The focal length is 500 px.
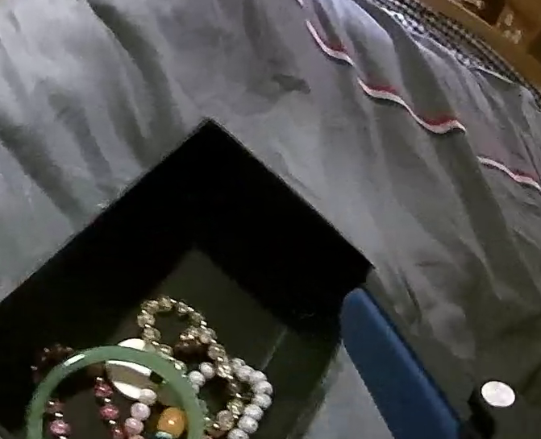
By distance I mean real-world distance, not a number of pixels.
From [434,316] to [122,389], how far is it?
0.723 feet

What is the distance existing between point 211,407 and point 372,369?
147 millimetres

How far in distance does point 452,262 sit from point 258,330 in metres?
0.175

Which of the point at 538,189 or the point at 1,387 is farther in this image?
the point at 538,189

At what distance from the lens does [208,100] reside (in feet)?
0.975

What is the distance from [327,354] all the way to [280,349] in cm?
5.6

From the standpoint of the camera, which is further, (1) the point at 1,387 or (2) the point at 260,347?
(2) the point at 260,347

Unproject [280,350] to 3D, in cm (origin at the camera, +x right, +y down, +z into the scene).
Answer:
(0.7, 7.2, 27.0)

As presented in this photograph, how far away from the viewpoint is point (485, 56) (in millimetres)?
787

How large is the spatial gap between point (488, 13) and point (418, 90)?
4.106ft

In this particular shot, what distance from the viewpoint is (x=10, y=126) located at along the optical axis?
0.210 meters

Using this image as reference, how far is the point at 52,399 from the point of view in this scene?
0.629 ft

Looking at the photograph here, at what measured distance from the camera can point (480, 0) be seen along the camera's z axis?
5.027 ft

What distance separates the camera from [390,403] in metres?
0.095

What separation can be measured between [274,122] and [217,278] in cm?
11.6

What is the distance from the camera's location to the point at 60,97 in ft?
0.745

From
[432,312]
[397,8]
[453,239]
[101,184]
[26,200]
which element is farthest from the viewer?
[397,8]

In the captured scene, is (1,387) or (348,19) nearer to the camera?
(1,387)

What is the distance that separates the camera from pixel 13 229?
0.673 feet

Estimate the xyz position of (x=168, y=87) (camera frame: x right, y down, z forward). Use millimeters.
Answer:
(-56, -75, 270)

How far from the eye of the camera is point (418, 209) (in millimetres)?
388

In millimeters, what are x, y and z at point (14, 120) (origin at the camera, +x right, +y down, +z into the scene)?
(-121, -46, 212)

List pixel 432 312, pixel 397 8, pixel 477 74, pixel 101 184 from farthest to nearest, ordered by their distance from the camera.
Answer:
pixel 397 8 → pixel 477 74 → pixel 432 312 → pixel 101 184
